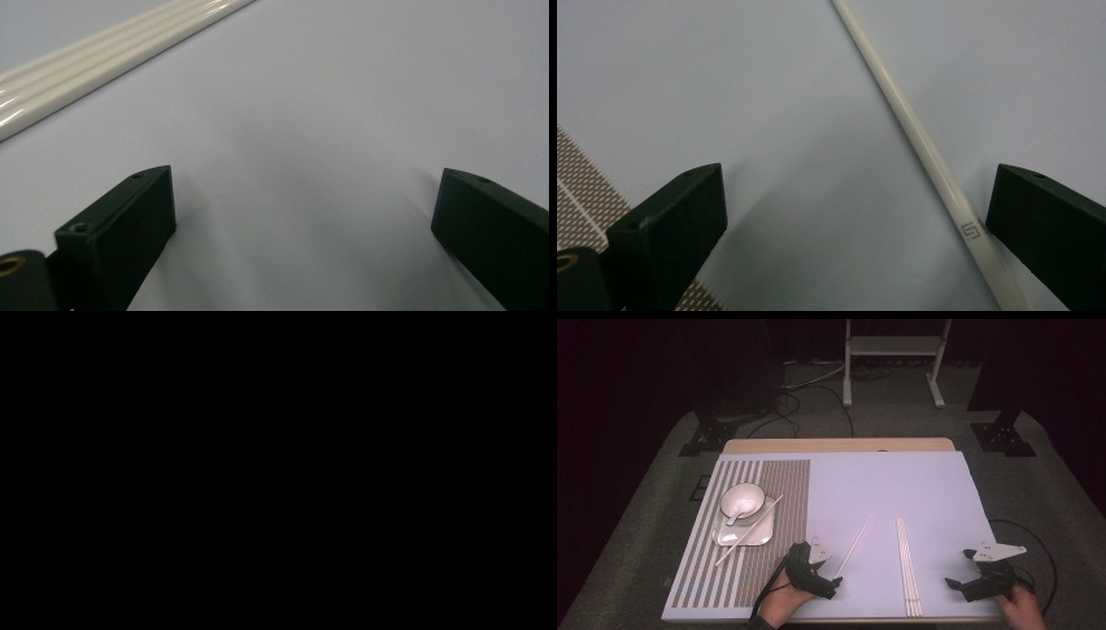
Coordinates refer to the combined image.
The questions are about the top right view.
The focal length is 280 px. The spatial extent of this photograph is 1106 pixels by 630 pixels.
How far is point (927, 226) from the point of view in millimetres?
101

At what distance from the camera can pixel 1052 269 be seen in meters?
0.067

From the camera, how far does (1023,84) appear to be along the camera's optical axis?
0.406ft

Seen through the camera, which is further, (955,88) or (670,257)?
(955,88)

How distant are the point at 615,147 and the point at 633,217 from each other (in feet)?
0.266

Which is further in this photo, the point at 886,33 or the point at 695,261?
the point at 886,33

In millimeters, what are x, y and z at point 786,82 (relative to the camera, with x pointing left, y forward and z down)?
(21, 132, -35)

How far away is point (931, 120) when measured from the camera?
4.69 inches

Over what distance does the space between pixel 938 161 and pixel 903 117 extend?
24 millimetres

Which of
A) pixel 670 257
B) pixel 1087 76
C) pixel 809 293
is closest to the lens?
pixel 670 257

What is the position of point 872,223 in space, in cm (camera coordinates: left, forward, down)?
(-1.5, 10.3, 2.5)

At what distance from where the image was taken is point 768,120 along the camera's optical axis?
12.4 cm

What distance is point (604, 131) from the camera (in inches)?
4.93

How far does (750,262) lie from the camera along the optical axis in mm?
99

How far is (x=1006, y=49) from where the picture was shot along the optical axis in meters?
0.133

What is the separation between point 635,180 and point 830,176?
0.263 feet

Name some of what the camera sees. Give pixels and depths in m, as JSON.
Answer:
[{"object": "single chopstick", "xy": [919, 139], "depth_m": 0.114}]
